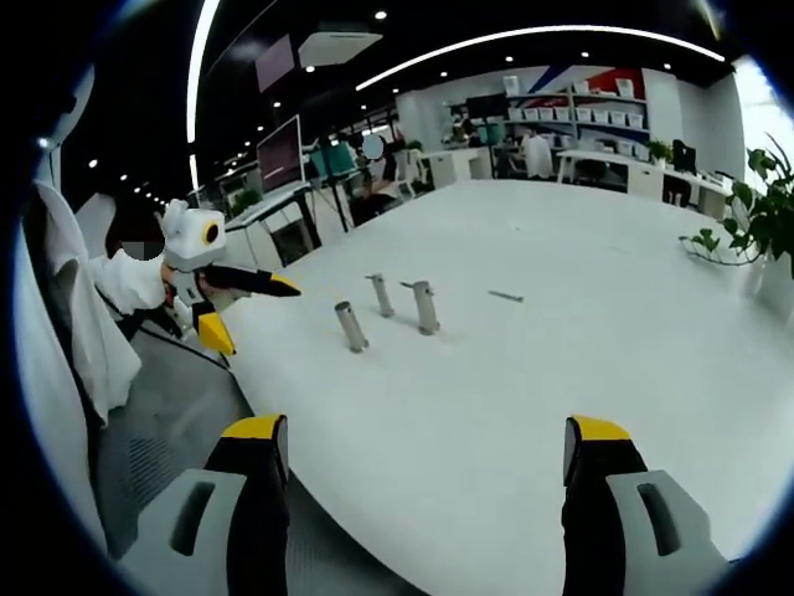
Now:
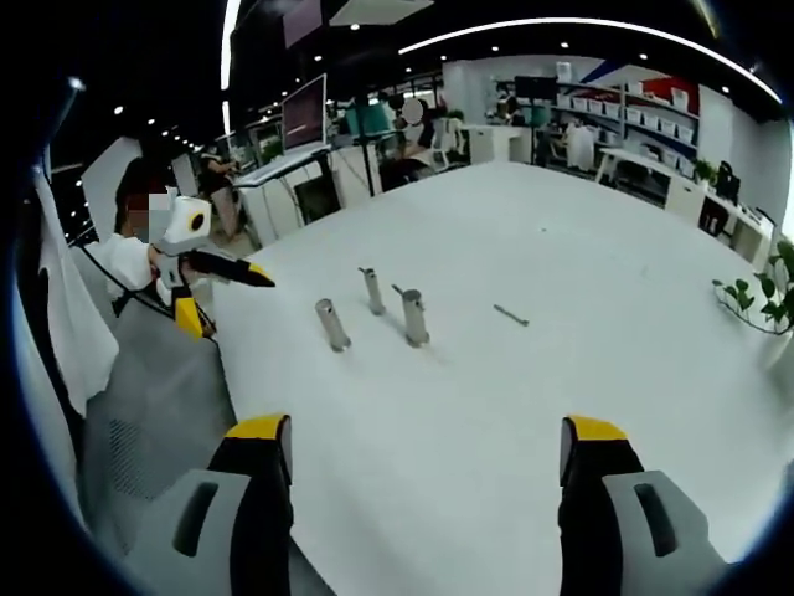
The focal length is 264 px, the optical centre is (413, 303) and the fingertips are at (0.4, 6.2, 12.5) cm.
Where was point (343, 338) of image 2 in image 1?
[361, 339]
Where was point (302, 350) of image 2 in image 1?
[323, 356]
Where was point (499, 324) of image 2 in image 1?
[498, 305]
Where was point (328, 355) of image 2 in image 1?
[348, 356]
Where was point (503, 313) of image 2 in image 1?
[499, 296]
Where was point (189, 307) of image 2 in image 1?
[213, 322]
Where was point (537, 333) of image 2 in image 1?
[532, 309]
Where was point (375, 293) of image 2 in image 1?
[383, 297]
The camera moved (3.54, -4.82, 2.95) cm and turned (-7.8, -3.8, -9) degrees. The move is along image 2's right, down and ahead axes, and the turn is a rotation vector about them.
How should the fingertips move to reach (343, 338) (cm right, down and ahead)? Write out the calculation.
Same point in image 1: (361, 339)
Lens distortion: small
Without the rotation = (361, 339) rotated by (7.8, 3.8, 9) degrees = (377, 296)
Disparity in y = 296 - 338 = -42 px
Pixels from centre = 296 - 303 = -7 px
Depth = (focal length * move down - pixels from centre * move ahead) / disparity = (264 * (-4.82) - (-7) * 2.95) / (-42) = (-1272.48 - (-20.65)) / (-42) = -1251.83 / (-42) = 29.8 cm
Right of the camera ~ -8.2 cm
Down from the camera ~ 4.0 cm
From the fingertips = (right, down, depth) - fingertips = (-8.2, 4.0, 29.8) - (0.4, 6.2, 12.5) = (-8.6, -2.2, 17.3) cm
Between the fingers? no
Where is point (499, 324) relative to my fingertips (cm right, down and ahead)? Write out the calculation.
Same point in image 1: (498, 305)
Lens distortion: small
Without the rotation = (498, 305) rotated by (7.8, 3.8, 9) degrees = (520, 284)
Disparity in y = 284 - 324 = -40 px
Pixels from centre = 284 - 303 = -19 px
Depth = (focal length * move down - pixels from centre * move ahead) / disparity = (264 * (-4.82) - (-19) * 2.95) / (-40) = (-1272.48 - (-56.05)) / (-40) = -1216.43 / (-40) = 30.4 cm
Right of the camera ~ 10.4 cm
Down from the camera ~ 2.5 cm
From the fingertips = (right, down, depth) - fingertips = (10.4, 2.5, 30.4) - (0.4, 6.2, 12.5) = (10.0, -3.7, 17.9) cm
Between the fingers? no
